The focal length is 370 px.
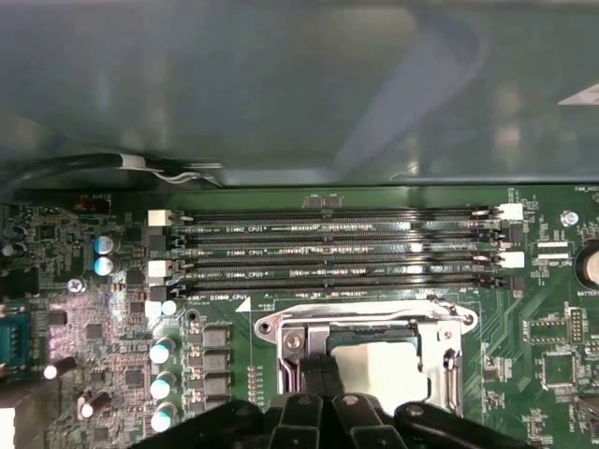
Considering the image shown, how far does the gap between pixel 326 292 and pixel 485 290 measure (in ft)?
0.25

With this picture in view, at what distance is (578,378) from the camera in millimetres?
176

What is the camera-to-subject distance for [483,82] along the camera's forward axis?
64 mm

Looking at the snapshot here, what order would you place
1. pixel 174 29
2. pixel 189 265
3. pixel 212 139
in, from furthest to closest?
1. pixel 189 265
2. pixel 212 139
3. pixel 174 29

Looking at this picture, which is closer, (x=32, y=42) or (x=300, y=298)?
(x=32, y=42)

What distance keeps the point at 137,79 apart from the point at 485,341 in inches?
6.99

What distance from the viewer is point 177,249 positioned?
152 mm

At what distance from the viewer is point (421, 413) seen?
0.10m

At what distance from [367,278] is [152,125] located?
11.3cm

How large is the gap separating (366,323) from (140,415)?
0.353 feet

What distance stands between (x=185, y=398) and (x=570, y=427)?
18.1 cm

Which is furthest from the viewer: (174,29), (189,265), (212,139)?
(189,265)

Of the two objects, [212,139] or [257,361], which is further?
[257,361]

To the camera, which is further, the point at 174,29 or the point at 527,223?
the point at 527,223

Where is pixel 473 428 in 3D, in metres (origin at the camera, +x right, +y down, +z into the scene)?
(0.046, 0.052, 0.096)

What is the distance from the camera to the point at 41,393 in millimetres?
150

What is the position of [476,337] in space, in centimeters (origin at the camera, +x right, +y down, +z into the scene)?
(8.4, 5.1, 17.3)

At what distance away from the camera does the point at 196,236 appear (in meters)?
0.16

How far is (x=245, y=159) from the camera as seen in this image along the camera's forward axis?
0.13 metres

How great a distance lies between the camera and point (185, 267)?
0.520ft

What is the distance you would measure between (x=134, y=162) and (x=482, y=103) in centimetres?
10.2

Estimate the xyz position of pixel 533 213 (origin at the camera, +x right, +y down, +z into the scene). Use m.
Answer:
(0.112, -0.007, 0.176)

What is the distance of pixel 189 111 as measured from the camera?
8.1 centimetres
